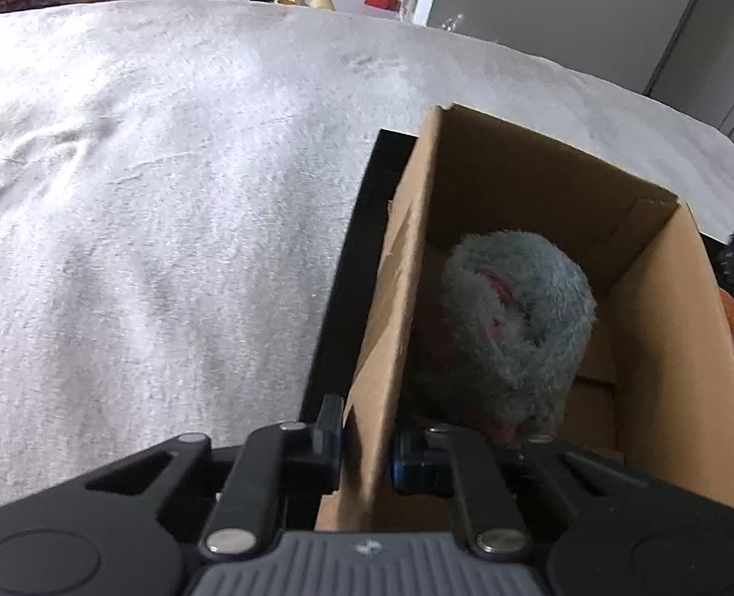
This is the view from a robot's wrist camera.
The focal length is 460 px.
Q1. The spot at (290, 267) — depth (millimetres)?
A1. It's 245 mm away.

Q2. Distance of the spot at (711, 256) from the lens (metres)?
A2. 0.300 m from the camera.

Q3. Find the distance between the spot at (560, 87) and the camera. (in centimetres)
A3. Maybe 50.0 cm.

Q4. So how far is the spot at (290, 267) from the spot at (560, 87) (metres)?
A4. It's about 0.455 m.

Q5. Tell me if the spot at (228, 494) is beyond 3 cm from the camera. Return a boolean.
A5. true

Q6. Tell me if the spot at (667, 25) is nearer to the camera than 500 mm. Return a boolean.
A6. false

